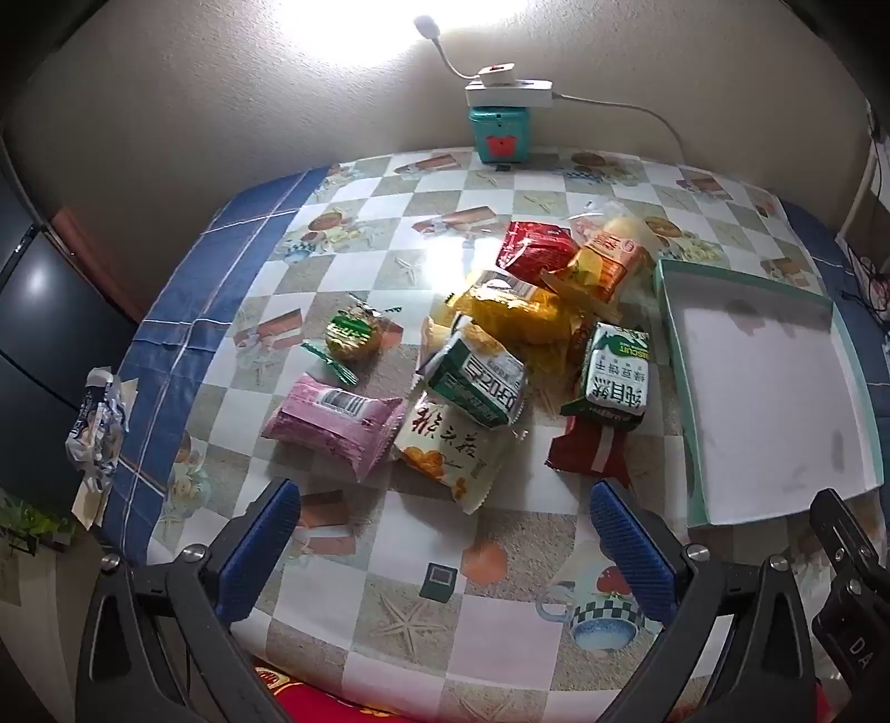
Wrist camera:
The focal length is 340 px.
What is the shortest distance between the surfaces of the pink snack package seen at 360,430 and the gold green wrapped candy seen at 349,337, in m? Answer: 0.03 m
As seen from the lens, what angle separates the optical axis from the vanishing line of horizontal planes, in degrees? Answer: 57°
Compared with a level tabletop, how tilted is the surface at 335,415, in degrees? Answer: 5°
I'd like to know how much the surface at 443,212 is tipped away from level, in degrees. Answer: 0°
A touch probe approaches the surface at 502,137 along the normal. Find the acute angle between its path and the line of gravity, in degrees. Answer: 82°
